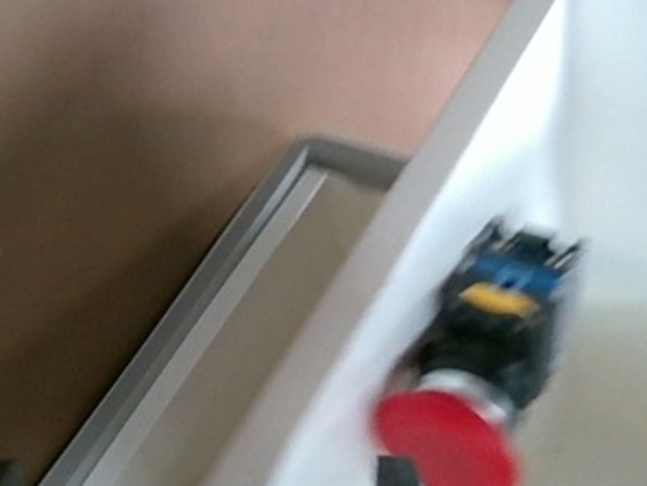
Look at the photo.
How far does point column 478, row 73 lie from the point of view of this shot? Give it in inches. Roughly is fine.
Approximately 9 inches
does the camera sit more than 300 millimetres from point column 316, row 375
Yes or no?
No
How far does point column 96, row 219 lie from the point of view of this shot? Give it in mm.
Approximately 330 millimetres
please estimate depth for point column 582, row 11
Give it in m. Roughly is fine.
Approximately 0.27 metres
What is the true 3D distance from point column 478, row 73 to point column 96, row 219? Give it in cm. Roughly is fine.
Approximately 17 centimetres
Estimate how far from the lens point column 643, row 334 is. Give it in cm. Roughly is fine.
Approximately 37 centimetres
